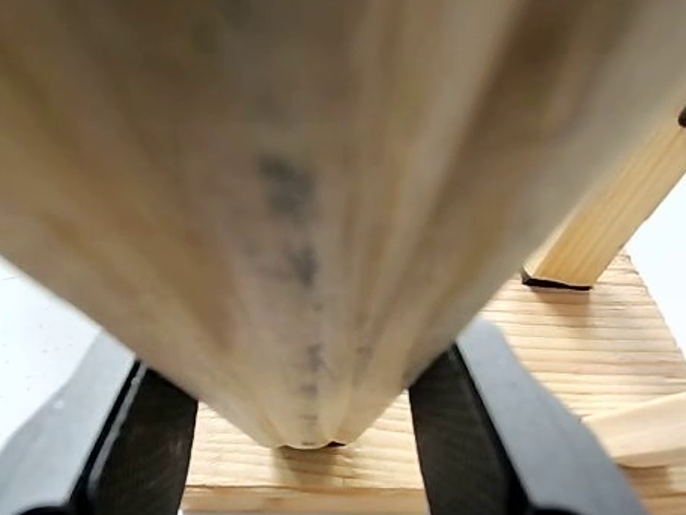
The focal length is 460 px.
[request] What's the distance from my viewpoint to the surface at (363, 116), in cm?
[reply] It's roughly 3.7cm from the lens.
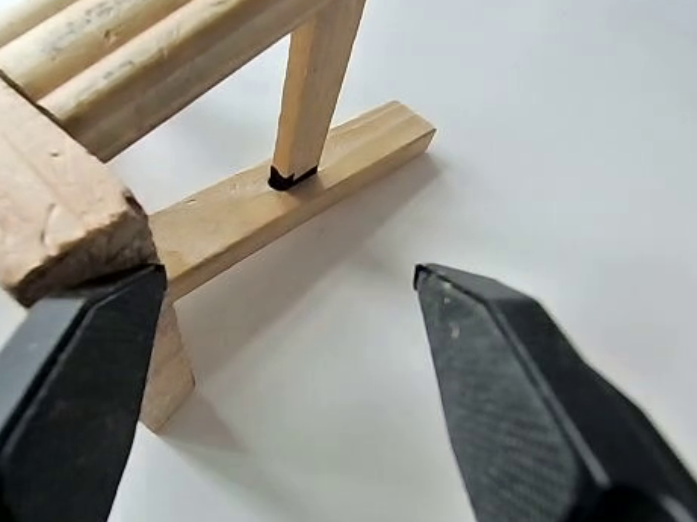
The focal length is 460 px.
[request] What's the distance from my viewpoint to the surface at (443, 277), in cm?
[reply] It's roughly 9.4cm from the lens.
